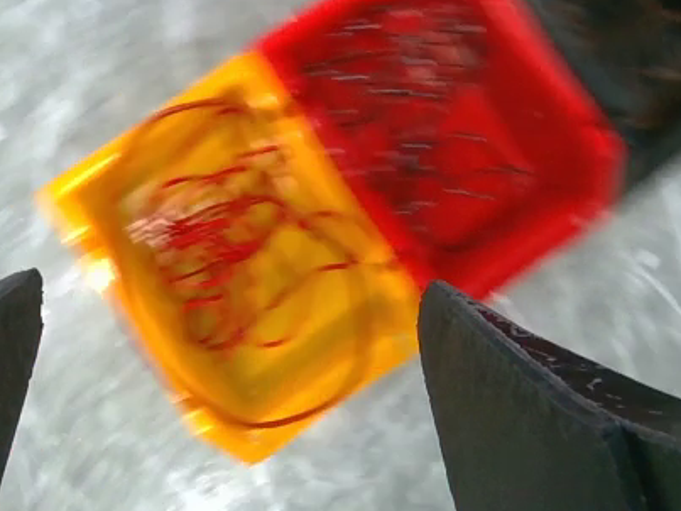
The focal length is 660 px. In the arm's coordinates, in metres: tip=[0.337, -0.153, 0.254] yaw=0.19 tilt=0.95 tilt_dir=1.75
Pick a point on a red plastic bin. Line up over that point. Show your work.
Red plastic bin: pixel (462, 132)
Where the gripper would land: (240, 267)
Offset right in the image: about 0.129 m
Offset up in the image: about 0.081 m
Image right, in the arm's axes = (cos(yaw), sin(yaw)) = (cos(0.19), sin(0.19)) = (0.982, 0.189)
Image up, in the arm's axes = (-sin(yaw), cos(yaw)) = (-0.189, 0.982)
Move = offset right * image right + offset up * image up = 0.129 * (0.982, 0.189) + 0.081 * (-0.189, 0.982) = (0.111, 0.104) m
Target = tip + move = (0.337, -0.153) + (0.111, 0.104) = (0.448, -0.049) m
Distance to move = sqrt(0.111^2 + 0.104^2) = 0.152 m
Lined up before moving (within 0.02 m)? 0.152 >= 0.02, so no
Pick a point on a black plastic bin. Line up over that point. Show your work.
Black plastic bin: pixel (680, 34)
Where the gripper would land: (240, 267)
Offset right in the image: about 0.262 m
Offset up in the image: about 0.143 m
Image right, in the arm's axes = (cos(yaw), sin(yaw)) = (cos(0.19), sin(0.19)) = (0.982, 0.189)
Image up, in the arm's axes = (-sin(yaw), cos(yaw)) = (-0.189, 0.982)
Move = offset right * image right + offset up * image up = 0.262 * (0.982, 0.189) + 0.143 * (-0.189, 0.982) = (0.230, 0.190) m
Target = tip + move = (0.337, -0.153) + (0.230, 0.190) = (0.567, 0.037) m
Distance to move = sqrt(0.230^2 + 0.190^2) = 0.298 m
Lined up before moving (within 0.02 m)? 0.298 >= 0.02, so no
